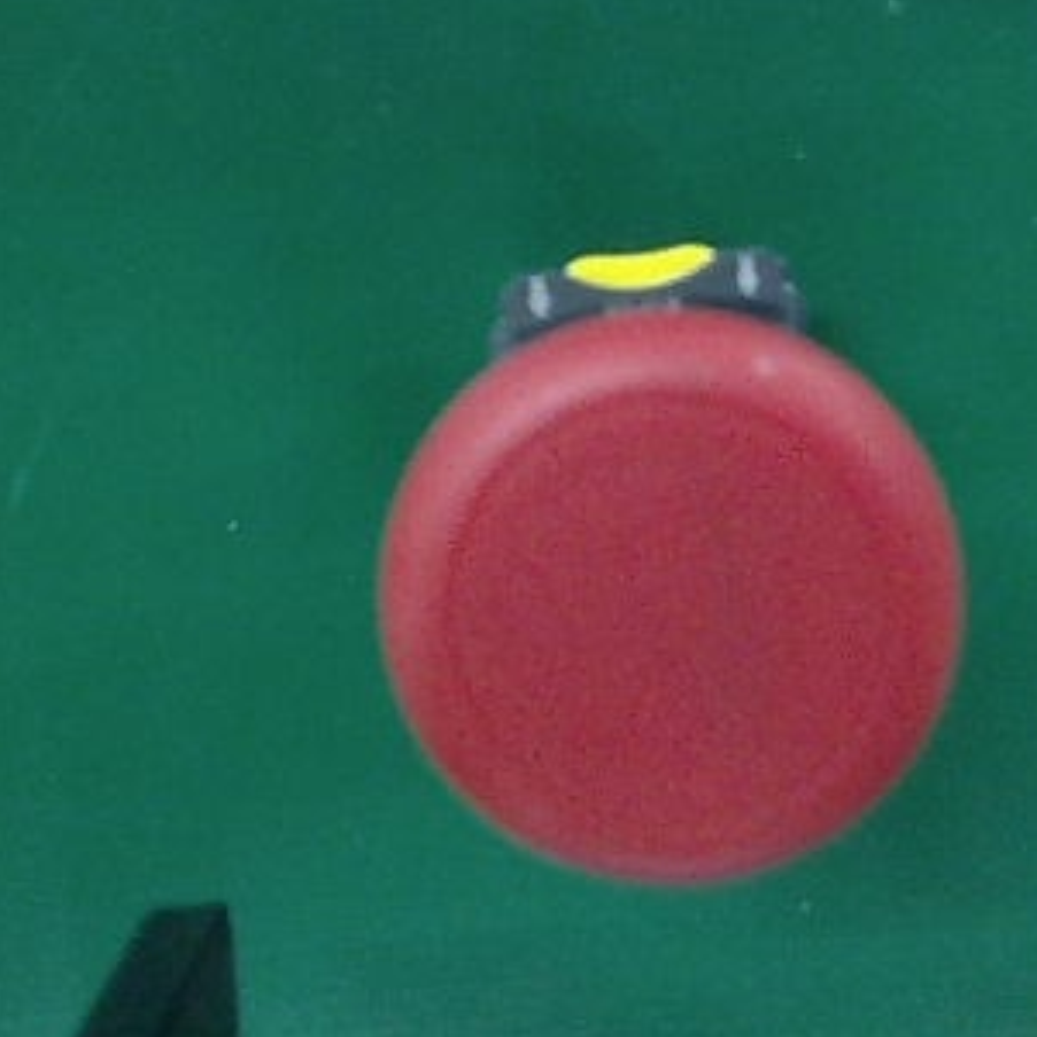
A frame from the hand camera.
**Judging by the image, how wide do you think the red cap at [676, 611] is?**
52 millimeters

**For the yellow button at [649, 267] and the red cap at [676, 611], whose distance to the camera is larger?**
the yellow button

